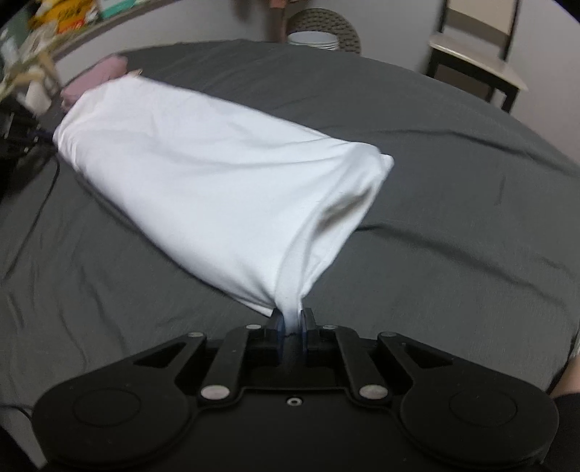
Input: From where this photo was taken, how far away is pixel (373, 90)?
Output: 0.298 m
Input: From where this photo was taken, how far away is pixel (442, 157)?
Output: 0.233 m
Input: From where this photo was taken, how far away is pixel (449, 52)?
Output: 0.659 m
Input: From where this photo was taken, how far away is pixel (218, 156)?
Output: 0.211 m
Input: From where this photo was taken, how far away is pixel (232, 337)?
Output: 0.088 m
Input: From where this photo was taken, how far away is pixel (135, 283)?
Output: 0.171 m
